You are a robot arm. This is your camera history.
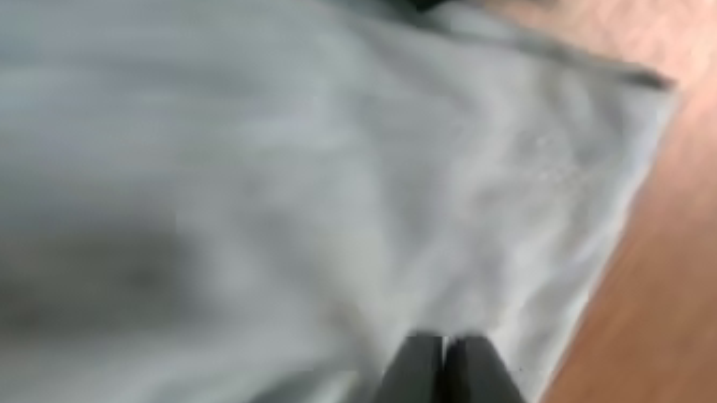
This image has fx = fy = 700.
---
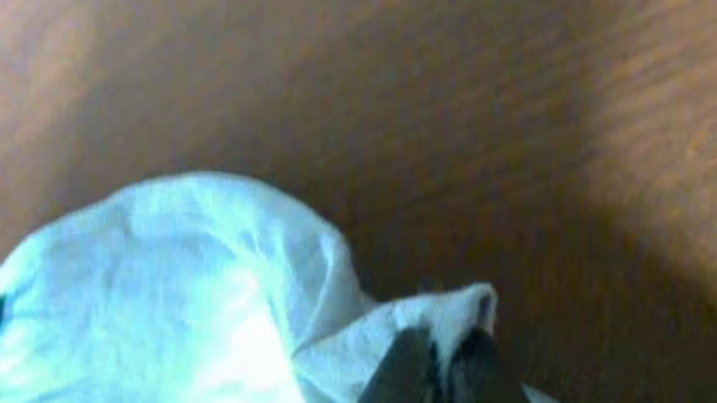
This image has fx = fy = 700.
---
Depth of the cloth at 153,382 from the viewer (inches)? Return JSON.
{"answer_in": 11.2}
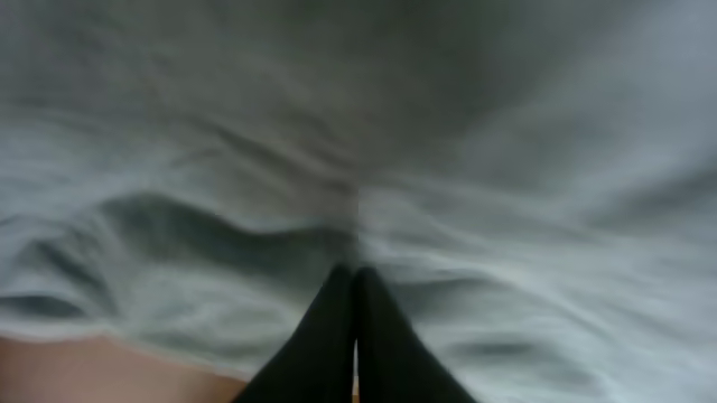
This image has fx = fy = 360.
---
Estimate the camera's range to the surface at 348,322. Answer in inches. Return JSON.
{"answer_in": 2.8}
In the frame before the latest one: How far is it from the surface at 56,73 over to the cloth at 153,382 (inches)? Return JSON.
{"answer_in": 6.0}
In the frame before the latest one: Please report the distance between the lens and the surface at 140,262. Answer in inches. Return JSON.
{"answer_in": 11.1}
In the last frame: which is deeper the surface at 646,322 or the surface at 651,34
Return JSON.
{"answer": "surface at 646,322"}
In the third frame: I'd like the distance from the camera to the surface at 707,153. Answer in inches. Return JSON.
{"answer_in": 3.3}
